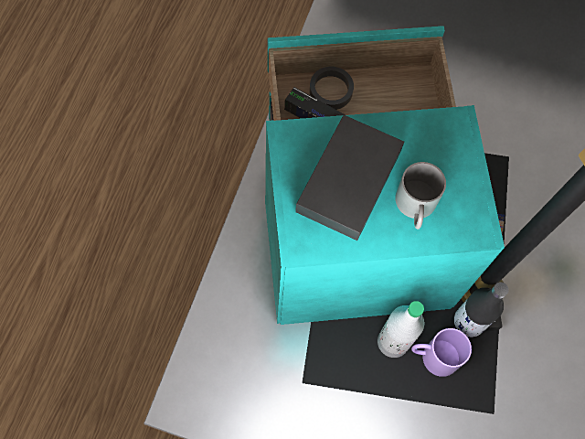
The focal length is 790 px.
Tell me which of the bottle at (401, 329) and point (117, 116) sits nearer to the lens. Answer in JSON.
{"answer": "bottle at (401, 329)"}
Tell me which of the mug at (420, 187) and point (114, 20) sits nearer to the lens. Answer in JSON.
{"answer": "mug at (420, 187)"}
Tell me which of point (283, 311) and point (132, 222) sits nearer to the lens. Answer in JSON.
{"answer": "point (283, 311)"}
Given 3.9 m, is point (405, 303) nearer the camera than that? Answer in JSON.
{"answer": true}
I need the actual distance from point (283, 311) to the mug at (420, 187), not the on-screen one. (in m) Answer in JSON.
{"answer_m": 0.44}
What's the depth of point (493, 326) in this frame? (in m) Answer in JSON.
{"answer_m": 1.87}
